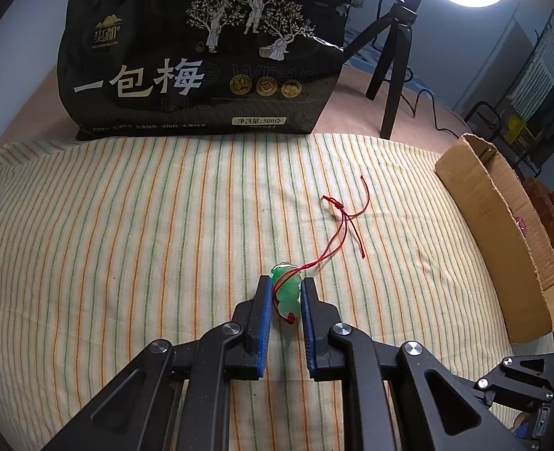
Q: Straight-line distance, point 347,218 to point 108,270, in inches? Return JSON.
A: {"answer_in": 6.4}
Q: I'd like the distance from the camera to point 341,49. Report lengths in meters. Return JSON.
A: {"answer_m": 0.145}
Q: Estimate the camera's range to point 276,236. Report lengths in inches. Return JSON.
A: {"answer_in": 5.8}
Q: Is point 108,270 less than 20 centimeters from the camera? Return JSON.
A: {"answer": true}
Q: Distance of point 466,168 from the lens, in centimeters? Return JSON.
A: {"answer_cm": 19.0}
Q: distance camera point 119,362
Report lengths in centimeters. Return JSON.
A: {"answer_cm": 8.7}
